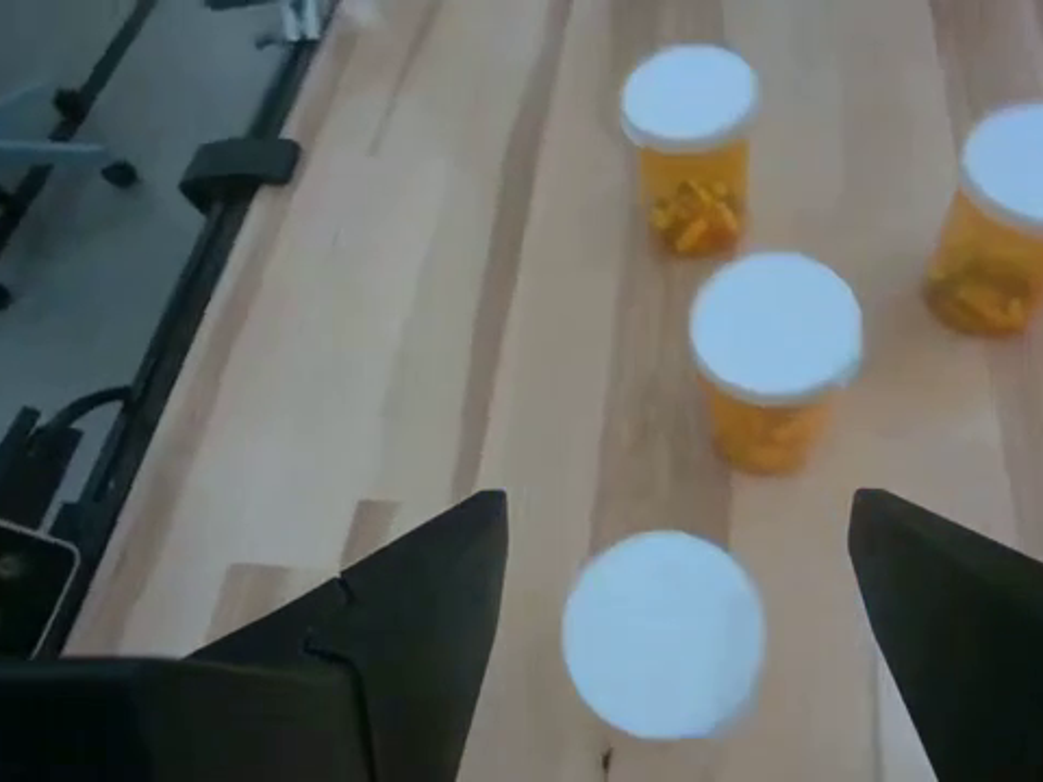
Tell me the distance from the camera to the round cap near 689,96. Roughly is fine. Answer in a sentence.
The distance between the lens and the round cap near 689,96 is 23 cm.
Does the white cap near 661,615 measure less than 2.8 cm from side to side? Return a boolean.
False
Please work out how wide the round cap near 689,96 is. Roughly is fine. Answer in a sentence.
To grasp the round cap near 689,96, the gripper must open about 4 cm.
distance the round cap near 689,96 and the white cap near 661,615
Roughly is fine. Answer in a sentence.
As the crow flies, the round cap near 689,96 to the white cap near 661,615 is 17 cm.
